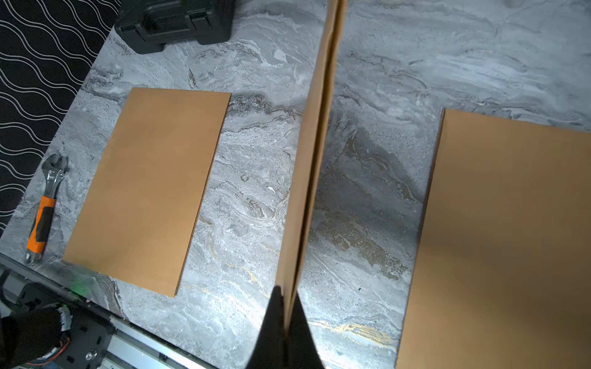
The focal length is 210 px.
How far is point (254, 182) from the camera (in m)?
0.343
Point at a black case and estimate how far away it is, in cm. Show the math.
Pixel: (152, 23)
Edges: (114, 26), (231, 26)
Span in pixels = 231 - 114 = 117 px
Real span: about 23.7 cm
Distance from the camera = focal length * real span / span in pixels = 210 * 23.7 / 117 = 42.5 cm
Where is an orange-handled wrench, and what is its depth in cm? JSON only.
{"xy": [54, 165], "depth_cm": 42.9}
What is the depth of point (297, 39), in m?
0.406
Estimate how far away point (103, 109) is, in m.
0.456
